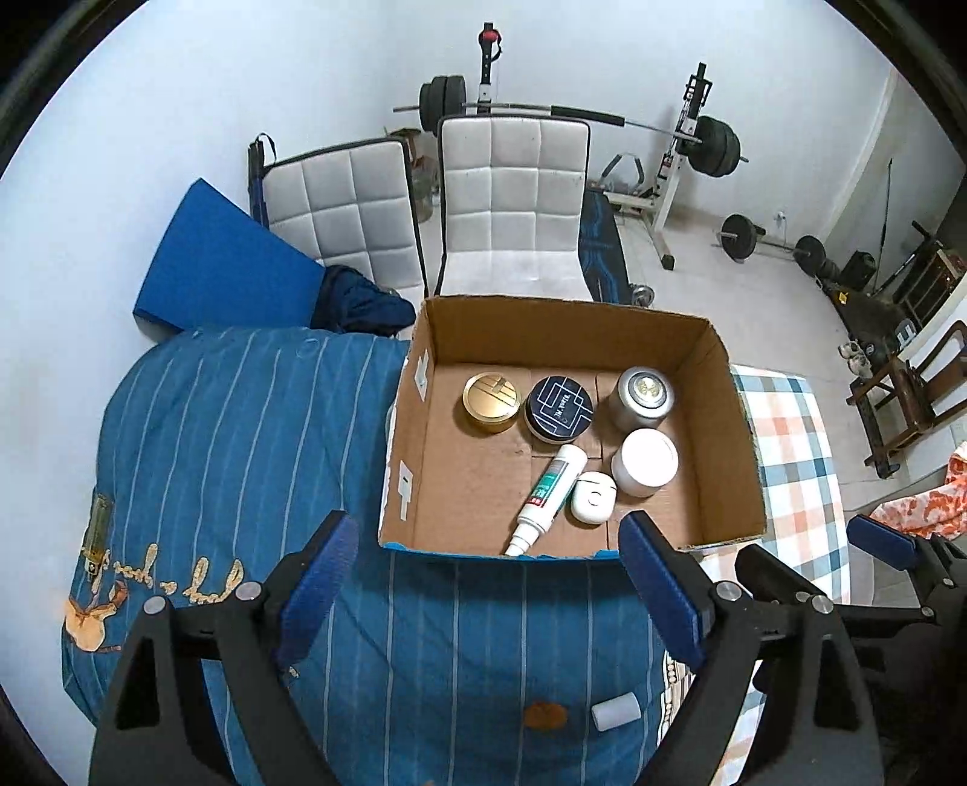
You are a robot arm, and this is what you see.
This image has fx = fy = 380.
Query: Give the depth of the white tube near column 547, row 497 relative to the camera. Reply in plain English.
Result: Roughly 13.6 inches.
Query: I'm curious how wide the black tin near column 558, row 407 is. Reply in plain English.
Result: About 2.8 inches across.
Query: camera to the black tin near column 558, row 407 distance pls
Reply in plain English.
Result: Somewhere near 15.5 inches.
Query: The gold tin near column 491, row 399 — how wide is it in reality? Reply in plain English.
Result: Looks like 2.4 inches.
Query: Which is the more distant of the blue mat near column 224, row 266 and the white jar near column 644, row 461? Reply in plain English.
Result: The blue mat is the more distant one.
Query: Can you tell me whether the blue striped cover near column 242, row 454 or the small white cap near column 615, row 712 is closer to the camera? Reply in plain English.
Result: The small white cap is closer.
